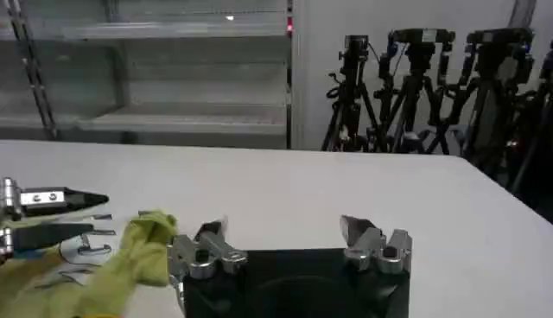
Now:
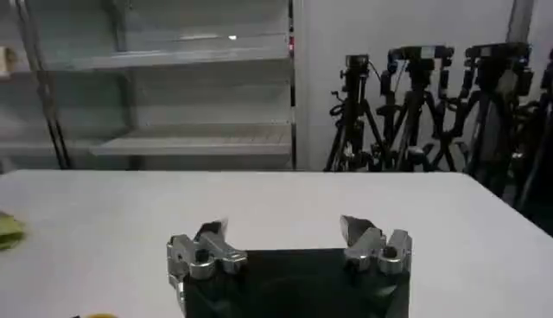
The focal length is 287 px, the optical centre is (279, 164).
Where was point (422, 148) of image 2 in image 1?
[418, 134]
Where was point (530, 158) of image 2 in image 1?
[524, 147]
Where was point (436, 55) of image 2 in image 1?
[437, 39]
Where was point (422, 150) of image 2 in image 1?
[417, 137]
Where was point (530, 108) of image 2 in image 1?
[528, 97]
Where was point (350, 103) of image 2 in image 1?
[347, 85]
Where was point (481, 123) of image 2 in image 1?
[478, 110]
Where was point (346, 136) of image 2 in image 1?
[342, 120]
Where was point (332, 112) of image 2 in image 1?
[329, 95]
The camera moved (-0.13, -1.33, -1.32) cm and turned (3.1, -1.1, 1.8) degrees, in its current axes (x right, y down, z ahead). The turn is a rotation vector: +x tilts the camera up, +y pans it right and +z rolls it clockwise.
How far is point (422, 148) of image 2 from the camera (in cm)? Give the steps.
In image 1: (418, 134)
Lens distortion: small
Corrected for the turn = (418, 134) rotated by (-3.1, 1.1, -1.8) degrees = (423, 145)
Shift in y = 145 - 148 = -3 px, too small to triangulate
Depth by eye ≈ 130.0 cm
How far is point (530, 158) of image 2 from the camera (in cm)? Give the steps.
In image 1: (524, 147)
Lens distortion: small
Corrected for the turn = (524, 147) rotated by (-3.1, 1.1, -1.8) degrees = (533, 155)
Shift in x = 533 - 530 = 3 px, too small to triangulate
Depth by eye ≈ 112.8 cm
